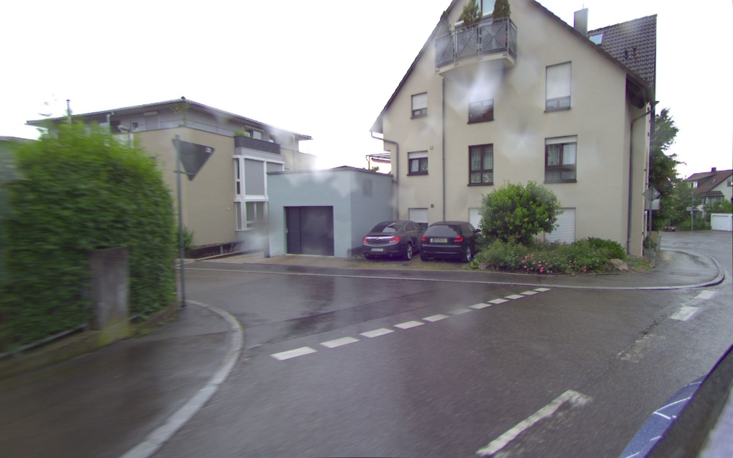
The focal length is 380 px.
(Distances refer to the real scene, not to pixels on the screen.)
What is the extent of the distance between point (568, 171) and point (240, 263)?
13.6 m

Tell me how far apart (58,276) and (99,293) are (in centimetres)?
55

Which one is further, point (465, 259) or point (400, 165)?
point (400, 165)

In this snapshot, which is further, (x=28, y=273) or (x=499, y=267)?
(x=499, y=267)

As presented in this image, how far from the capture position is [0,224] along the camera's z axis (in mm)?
3481

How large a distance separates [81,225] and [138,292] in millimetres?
1401

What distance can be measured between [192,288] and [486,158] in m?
13.4

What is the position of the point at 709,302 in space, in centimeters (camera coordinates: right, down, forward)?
(700, 150, 763)

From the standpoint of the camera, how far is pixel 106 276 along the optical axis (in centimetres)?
449

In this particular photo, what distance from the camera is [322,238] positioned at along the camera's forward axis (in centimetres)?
1650

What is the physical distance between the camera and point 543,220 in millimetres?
12657

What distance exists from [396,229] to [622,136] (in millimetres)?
8798

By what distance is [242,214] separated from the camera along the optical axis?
24.5 metres

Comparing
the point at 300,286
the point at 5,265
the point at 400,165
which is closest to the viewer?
the point at 5,265

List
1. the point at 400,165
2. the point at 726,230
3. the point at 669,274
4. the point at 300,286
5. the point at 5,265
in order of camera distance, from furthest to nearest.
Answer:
the point at 726,230 → the point at 400,165 → the point at 669,274 → the point at 300,286 → the point at 5,265

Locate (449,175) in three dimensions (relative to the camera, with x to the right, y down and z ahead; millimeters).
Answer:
(4192, -2245, 18052)

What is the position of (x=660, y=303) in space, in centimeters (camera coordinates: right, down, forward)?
(586, 148, 743)

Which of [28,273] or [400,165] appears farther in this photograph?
[400,165]

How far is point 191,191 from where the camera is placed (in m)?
21.3

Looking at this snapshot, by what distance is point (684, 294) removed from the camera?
8408 mm

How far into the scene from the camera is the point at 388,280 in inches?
420

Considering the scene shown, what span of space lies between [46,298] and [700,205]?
272ft

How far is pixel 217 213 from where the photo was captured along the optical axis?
908 inches
